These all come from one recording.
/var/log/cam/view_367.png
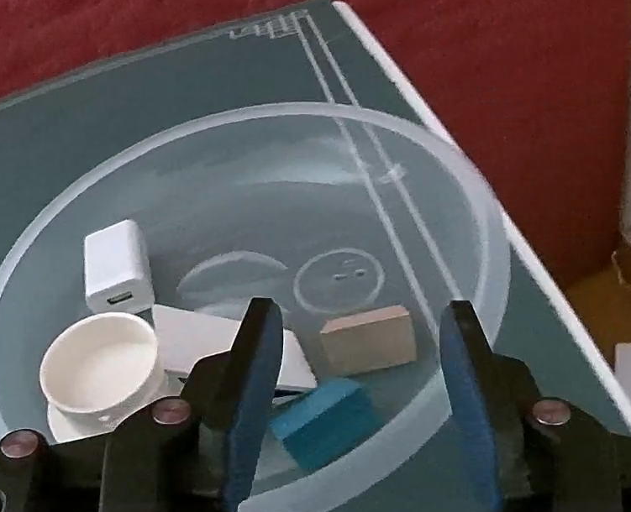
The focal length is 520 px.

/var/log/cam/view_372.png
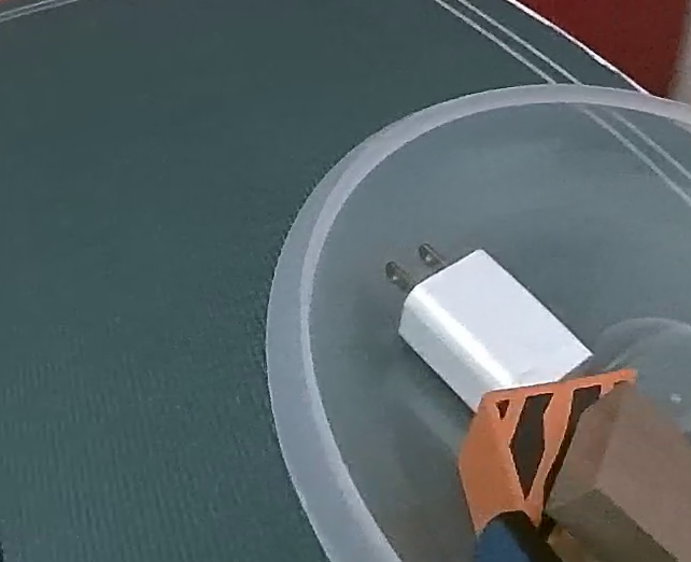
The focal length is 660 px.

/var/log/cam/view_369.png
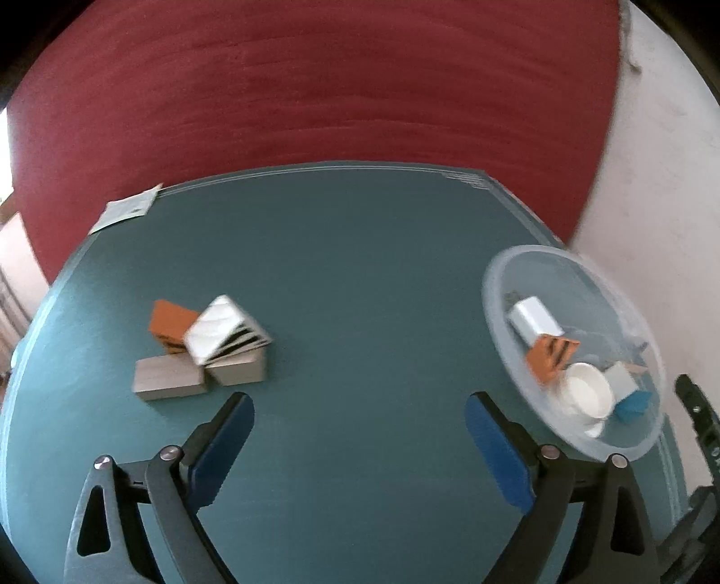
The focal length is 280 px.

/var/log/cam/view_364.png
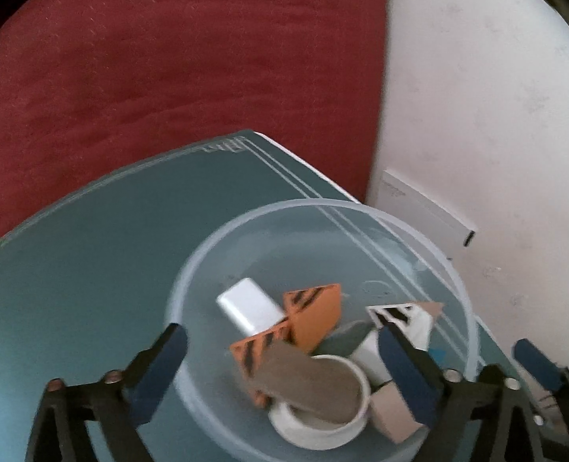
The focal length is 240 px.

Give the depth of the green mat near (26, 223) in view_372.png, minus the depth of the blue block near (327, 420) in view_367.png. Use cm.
7.0
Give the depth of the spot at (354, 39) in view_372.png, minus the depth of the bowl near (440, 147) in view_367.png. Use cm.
10.9
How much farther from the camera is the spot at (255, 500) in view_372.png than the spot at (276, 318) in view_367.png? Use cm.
3.2
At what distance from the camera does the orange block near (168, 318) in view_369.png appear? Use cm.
15.3
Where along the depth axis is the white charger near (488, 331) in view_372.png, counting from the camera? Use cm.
15.7
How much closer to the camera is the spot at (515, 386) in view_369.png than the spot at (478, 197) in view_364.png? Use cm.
36.6
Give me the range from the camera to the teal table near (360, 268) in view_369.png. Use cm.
24.9
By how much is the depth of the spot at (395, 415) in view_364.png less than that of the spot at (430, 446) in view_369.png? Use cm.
4.8
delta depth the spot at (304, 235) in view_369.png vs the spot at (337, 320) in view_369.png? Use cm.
7.1
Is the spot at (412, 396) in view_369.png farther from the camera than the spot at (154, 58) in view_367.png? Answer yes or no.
No
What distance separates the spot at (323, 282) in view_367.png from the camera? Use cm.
22.0
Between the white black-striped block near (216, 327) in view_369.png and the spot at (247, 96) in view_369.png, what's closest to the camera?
white black-striped block near (216, 327) in view_369.png
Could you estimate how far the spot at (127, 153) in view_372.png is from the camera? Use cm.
24.9
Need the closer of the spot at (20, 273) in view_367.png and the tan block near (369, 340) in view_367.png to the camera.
tan block near (369, 340) in view_367.png
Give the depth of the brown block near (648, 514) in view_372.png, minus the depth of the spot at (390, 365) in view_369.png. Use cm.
-8.5
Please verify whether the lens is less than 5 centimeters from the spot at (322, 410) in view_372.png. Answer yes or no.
No
